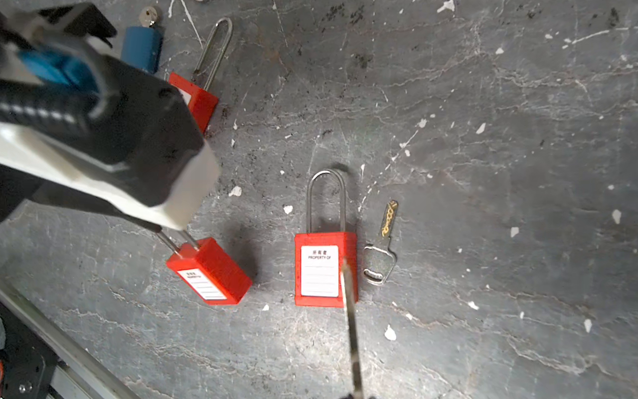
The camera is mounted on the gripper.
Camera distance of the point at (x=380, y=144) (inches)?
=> Approx. 9.0 in.
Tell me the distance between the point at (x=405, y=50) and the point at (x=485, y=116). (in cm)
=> Approx. 7.0 cm.
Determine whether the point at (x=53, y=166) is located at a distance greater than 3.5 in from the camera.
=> Yes.
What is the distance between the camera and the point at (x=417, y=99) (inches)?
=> Approx. 8.7 in.
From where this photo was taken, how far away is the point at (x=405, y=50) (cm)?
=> Approx. 22.9 cm.
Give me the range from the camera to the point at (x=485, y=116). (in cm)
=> Approx. 19.9 cm.
